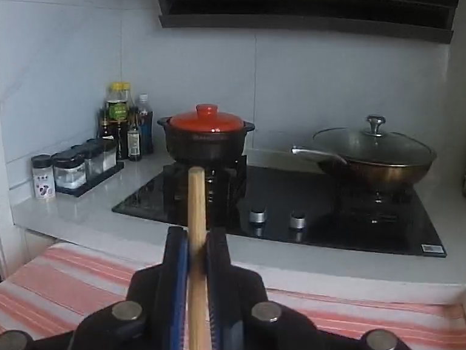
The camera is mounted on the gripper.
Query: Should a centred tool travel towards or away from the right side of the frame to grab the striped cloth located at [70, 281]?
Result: away from
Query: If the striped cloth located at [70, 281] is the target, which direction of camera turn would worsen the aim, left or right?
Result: right
